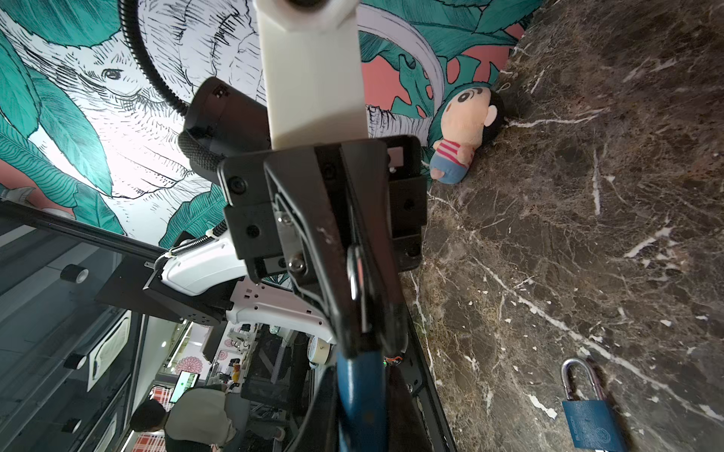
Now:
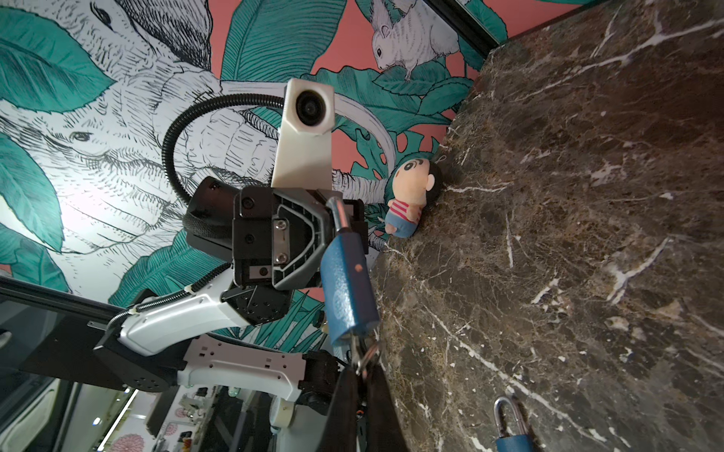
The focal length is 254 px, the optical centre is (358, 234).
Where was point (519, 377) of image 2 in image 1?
[599, 340]
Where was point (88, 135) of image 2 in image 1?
[119, 72]
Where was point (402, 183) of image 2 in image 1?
[454, 118]
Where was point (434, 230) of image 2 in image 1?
[489, 174]
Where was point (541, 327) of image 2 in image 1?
[637, 286]
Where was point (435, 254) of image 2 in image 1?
[490, 201]
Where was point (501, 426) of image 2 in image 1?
[569, 388]
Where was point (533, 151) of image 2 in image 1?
[647, 62]
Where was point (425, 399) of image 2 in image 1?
[472, 352]
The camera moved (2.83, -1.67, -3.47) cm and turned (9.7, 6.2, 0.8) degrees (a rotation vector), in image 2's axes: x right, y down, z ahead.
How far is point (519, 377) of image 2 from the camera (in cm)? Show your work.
In image 1: (599, 340)
Lens distortion: small, but non-square pixels can throw off triangulation
Estimated depth ≈ 29.1 cm
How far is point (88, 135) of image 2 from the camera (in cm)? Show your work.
In image 1: (119, 72)
Lens distortion: small, but non-square pixels can throw off triangulation
Estimated depth ≈ 53.5 cm
